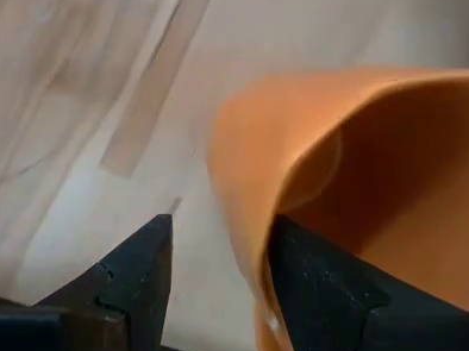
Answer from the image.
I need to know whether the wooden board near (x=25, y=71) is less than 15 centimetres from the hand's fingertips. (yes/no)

Yes.

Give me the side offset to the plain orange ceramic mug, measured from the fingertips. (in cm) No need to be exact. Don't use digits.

Right: seven centimetres.

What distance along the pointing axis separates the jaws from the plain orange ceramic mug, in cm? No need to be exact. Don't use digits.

Four centimetres.

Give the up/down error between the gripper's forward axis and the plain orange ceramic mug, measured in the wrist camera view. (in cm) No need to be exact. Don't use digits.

Up: one centimetre.

